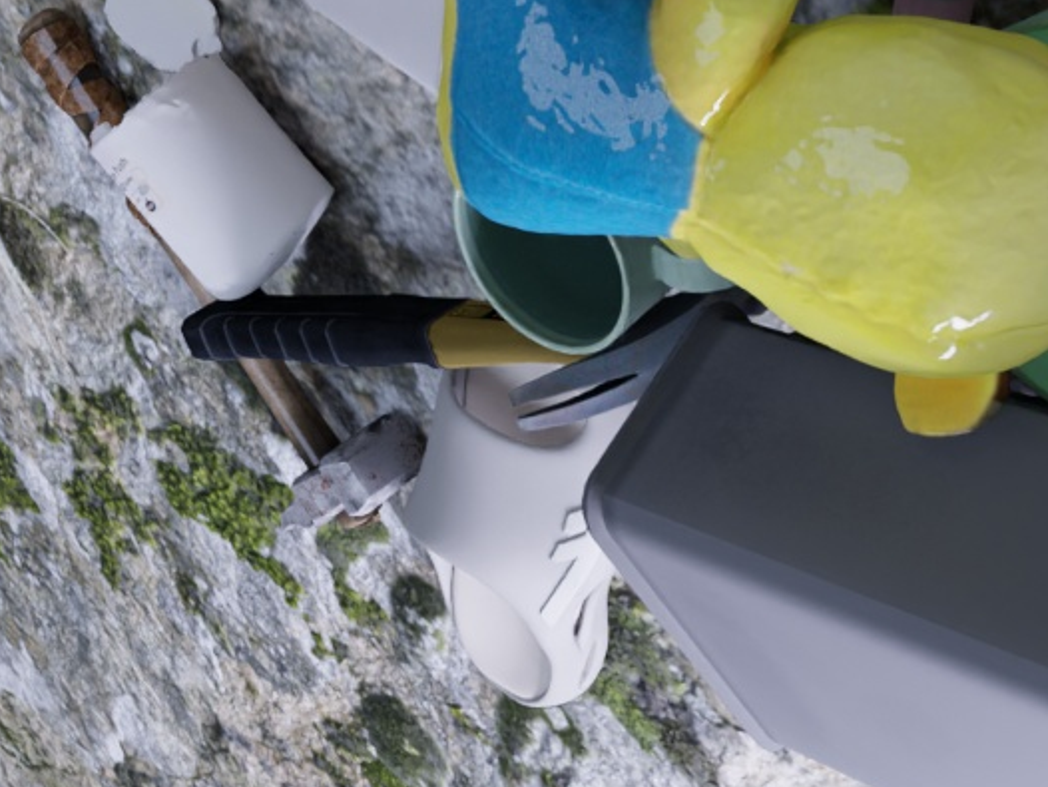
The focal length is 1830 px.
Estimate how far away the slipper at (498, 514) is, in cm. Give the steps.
Edge pixels: (549, 365), (523, 704)
Real size across the view ~ 16.4 cm
Apparent size = sqrt((549 - 523)**2 + (704 - 365)**2) = 340 px
Depth = focal length * real size / apparent size = 1830 * 16.4 / 340 = 88.3 cm
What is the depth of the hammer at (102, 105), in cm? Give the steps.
Edge pixels: (71, 12), (358, 519)
Real size across the view ~ 30.9 cm
Apparent size = sqrt((358 - 71)**2 + (519 - 12)**2) = 583 px
Depth = focal length * real size / apparent size = 1830 * 30.9 / 583 = 97.0 cm
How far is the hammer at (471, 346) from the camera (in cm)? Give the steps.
Edge pixels: (189, 317), (764, 313)
Real size across the view ~ 24.7 cm
Apparent size = sqrt((764 - 189)**2 + (317 - 313)**2) = 575 px
Depth = focal length * real size / apparent size = 1830 * 24.7 / 575 = 78.6 cm
